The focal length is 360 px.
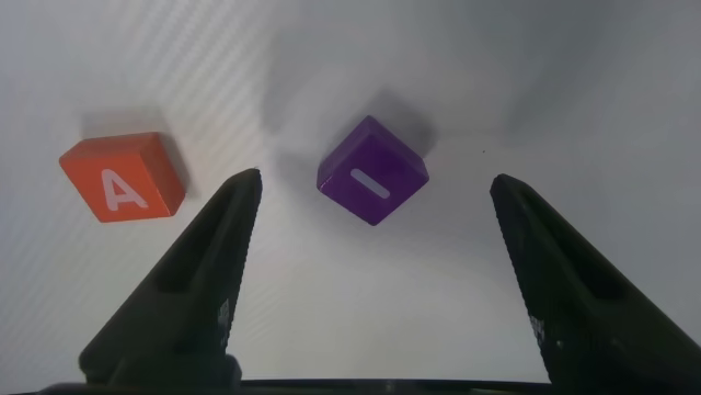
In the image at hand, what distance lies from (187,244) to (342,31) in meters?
0.078

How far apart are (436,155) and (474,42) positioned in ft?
0.137

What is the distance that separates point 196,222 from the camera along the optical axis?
101 millimetres

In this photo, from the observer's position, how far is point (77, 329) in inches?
7.93

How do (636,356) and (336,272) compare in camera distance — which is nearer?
(636,356)

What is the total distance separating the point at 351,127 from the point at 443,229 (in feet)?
0.215

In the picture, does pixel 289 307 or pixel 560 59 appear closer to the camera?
pixel 560 59

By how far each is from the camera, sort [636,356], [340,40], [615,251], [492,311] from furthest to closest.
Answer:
[492,311]
[615,251]
[340,40]
[636,356]

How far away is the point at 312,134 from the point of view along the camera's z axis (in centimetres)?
13.1

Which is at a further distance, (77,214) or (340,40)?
(77,214)

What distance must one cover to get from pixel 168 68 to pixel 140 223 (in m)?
0.074

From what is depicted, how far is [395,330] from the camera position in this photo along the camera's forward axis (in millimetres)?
208

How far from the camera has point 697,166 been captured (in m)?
0.143

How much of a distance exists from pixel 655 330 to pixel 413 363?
0.589 ft

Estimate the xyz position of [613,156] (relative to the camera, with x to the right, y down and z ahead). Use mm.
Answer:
(106, -18, 140)

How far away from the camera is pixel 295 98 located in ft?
0.403

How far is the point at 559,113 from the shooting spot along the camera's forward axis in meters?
0.128

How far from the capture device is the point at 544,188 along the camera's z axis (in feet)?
0.488

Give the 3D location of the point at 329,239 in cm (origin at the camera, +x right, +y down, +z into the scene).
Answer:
(-0.9, 1.7, 16.3)

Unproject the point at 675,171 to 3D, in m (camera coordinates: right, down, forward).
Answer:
(0.134, -0.012, 0.144)

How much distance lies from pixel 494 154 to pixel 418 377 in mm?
175

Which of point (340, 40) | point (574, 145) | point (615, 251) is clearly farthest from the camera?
point (615, 251)

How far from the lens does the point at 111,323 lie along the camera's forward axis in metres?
0.075
